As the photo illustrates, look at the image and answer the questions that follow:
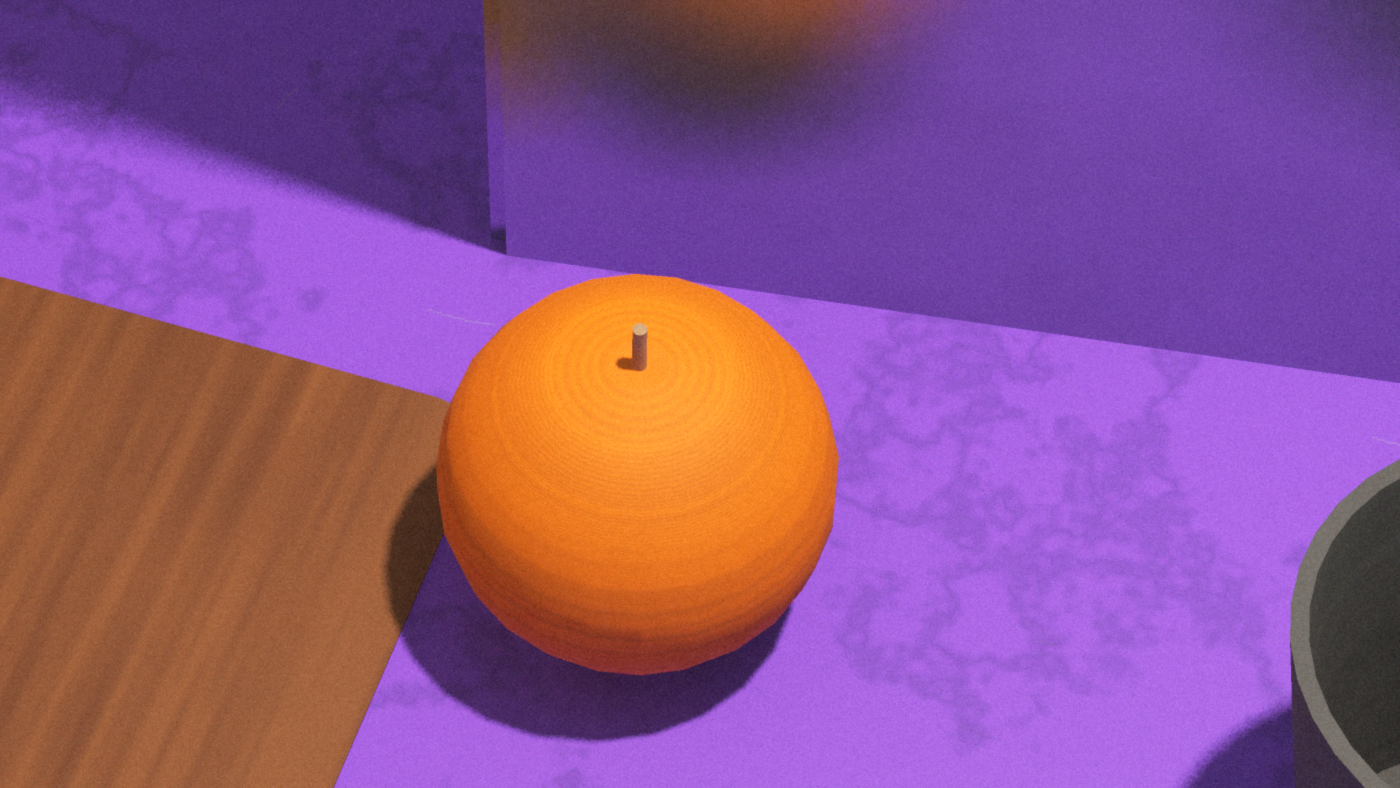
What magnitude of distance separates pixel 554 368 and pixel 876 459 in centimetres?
8.9

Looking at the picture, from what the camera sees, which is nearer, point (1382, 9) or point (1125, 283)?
point (1382, 9)

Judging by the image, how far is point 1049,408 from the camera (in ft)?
2.532

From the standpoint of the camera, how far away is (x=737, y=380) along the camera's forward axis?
2.290 ft

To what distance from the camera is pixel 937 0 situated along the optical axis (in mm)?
712

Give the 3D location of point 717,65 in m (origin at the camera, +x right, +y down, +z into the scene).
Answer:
(0.003, -0.058, 0.735)

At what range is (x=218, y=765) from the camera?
0.723 meters

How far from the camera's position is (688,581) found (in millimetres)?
693

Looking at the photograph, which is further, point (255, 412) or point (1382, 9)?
point (255, 412)

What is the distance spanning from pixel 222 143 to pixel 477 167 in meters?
0.050

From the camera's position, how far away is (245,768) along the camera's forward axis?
0.722 meters

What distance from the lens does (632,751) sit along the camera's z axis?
0.727 metres

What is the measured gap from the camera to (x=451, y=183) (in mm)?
800

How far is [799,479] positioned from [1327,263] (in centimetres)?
11.6

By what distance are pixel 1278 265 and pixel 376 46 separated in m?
0.187

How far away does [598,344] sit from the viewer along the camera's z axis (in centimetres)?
69.9

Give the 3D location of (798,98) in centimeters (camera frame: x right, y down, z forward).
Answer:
(1.8, -5.3, 73.9)

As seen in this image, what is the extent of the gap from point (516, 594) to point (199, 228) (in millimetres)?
129

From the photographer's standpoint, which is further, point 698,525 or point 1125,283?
point 1125,283

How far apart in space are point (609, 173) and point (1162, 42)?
0.367 ft

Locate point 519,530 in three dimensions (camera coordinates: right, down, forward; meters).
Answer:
(-0.030, 0.023, 0.694)
